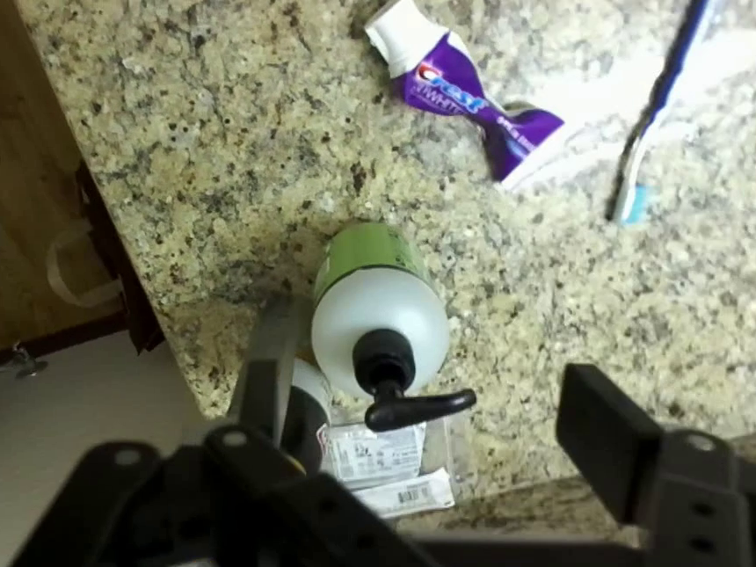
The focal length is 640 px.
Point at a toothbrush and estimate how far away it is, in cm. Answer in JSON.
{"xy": [630, 200], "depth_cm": 38.0}
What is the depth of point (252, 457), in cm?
11.4
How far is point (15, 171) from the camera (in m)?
1.258
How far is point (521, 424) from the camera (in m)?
0.456
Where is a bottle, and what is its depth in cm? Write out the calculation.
Position in the image: (381, 323)
Edges: (314, 351), (443, 305)
Span in the image = sqrt((443 - 314)^2 + (351 - 305)^2) = 137 px
Physical span ≈ 6.5 cm
Distance from the camera = focal length * physical span / span in the image = 640 * 6.5 / 137 = 30.4 cm
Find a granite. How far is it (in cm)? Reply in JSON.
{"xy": [251, 139], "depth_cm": 38.9}
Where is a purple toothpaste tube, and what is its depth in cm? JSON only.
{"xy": [424, 51], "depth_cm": 34.0}
